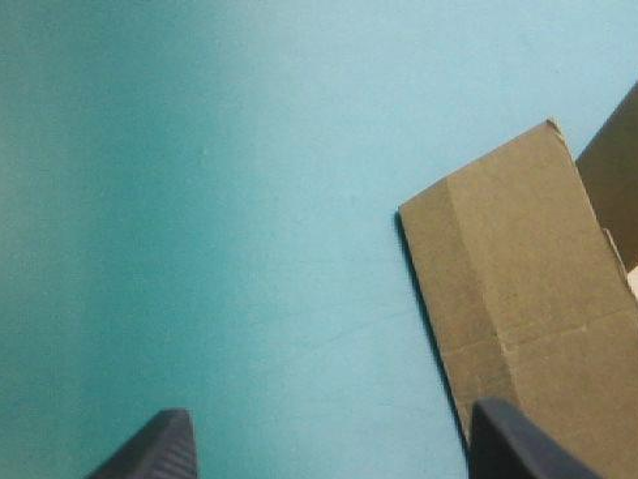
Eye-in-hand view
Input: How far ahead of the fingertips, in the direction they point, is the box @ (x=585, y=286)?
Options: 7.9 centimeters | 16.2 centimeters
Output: 16.2 centimeters
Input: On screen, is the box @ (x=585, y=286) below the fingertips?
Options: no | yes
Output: no
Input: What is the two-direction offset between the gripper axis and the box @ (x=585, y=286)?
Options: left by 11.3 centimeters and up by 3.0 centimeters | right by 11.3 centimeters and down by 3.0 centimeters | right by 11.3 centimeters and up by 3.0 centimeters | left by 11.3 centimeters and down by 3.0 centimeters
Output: right by 11.3 centimeters and down by 3.0 centimeters
